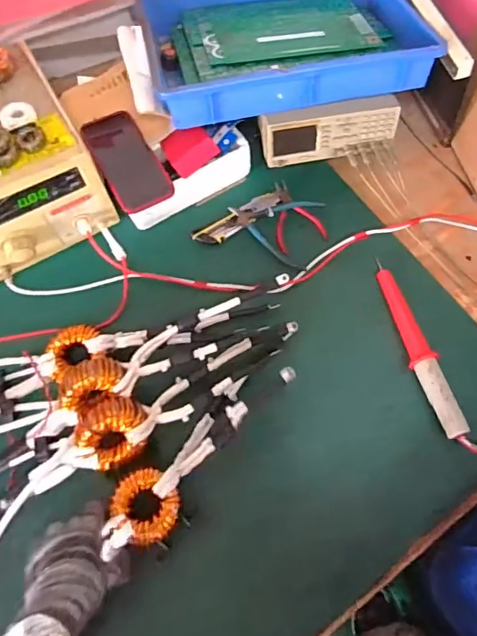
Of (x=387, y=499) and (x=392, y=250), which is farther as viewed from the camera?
(x=392, y=250)

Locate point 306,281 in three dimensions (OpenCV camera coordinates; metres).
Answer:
(0.102, -0.057, 0.697)

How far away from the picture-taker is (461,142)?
76.6cm

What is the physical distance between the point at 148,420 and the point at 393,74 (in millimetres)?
579

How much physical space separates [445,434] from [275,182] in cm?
44.8

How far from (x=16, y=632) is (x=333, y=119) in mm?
660

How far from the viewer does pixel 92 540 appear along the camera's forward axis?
0.53 meters

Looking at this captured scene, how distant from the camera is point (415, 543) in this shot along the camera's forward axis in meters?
0.56

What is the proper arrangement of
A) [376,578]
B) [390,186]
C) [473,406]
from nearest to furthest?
[376,578] < [473,406] < [390,186]

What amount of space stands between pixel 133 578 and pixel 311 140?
0.60 metres

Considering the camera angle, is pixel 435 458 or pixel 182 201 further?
pixel 182 201

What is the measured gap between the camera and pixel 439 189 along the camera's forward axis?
76.5 cm

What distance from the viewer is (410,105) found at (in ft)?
2.64

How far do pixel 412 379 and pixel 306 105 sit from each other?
0.42 m

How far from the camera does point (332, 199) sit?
758mm

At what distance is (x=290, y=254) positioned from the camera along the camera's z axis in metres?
0.71

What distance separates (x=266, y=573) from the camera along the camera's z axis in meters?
0.59

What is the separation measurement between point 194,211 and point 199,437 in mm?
345

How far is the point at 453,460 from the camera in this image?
1.920ft

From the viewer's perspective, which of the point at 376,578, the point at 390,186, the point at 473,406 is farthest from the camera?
the point at 390,186

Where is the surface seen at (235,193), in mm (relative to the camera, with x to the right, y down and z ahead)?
(-3, -206, 761)

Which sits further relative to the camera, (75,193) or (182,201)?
(182,201)

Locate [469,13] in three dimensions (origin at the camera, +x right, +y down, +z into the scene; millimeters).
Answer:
(407, -536, 718)
